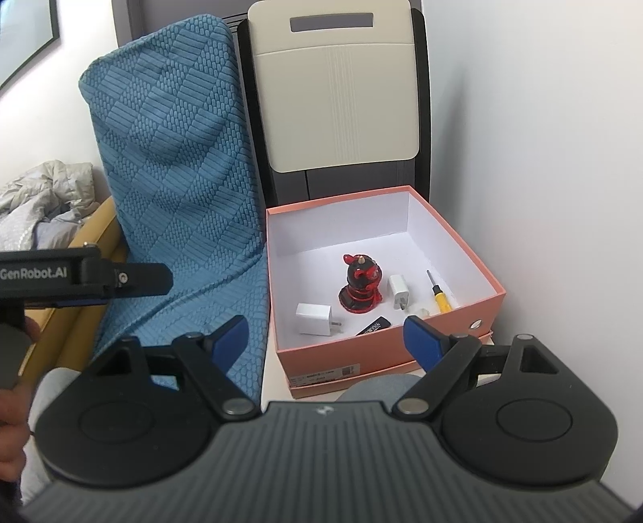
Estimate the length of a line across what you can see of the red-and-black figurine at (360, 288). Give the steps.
Actual span: about 9.8 cm
Opposite edges: (360, 254), (360, 314)
Span in the image = 314 - 254 = 60 px
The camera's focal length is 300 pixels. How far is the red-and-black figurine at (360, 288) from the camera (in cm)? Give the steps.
Depth = focal length * actual span / span in the image = 300 * 9.8 / 60 = 49.0 cm
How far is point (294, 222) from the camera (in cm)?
55.8
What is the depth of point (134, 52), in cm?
34.5
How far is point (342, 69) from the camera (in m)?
0.368
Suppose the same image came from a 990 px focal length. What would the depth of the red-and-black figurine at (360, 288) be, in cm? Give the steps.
Depth = focal length * actual span / span in the image = 990 * 9.8 / 60 = 161.7 cm
